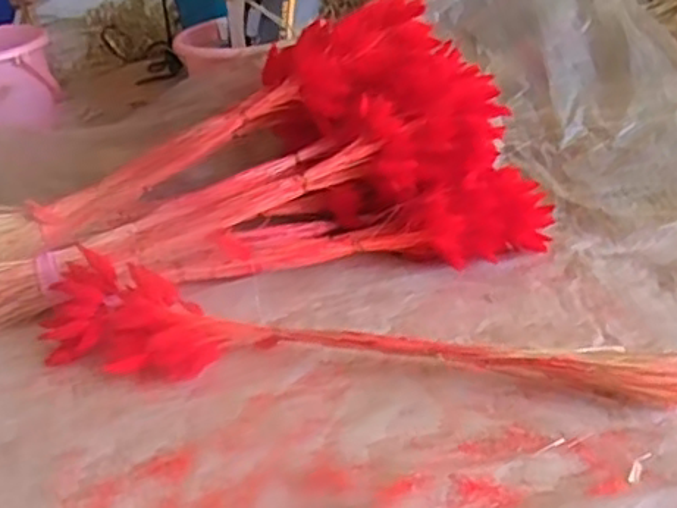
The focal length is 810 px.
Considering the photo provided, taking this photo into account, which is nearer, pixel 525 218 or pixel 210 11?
pixel 525 218

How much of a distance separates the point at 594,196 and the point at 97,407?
0.58m

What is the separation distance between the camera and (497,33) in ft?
3.44

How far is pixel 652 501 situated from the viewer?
0.56m

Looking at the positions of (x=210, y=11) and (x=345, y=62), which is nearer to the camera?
(x=345, y=62)

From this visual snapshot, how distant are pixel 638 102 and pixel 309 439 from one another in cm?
59.8

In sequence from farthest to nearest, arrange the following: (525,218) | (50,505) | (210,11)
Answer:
(210,11) > (525,218) > (50,505)

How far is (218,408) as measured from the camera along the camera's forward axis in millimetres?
709

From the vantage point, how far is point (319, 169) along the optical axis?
2.830ft

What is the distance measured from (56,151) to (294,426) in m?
0.54

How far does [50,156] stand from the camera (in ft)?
3.34

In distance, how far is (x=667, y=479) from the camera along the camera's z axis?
0.58 metres

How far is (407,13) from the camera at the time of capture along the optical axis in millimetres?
829

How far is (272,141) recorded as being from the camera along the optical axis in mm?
971

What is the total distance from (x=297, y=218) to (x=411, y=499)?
422 millimetres

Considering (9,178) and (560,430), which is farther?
(9,178)

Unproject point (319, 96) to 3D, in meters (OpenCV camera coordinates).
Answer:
(-0.020, -0.164, 0.846)

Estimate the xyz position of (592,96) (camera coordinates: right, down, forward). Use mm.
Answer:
(312, -194, 988)

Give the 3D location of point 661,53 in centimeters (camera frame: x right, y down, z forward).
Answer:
(40.0, -24.8, 99.3)

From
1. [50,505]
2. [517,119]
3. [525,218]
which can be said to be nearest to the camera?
[50,505]

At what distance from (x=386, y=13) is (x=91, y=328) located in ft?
1.41

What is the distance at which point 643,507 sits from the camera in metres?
0.56

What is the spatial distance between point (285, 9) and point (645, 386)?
667 millimetres
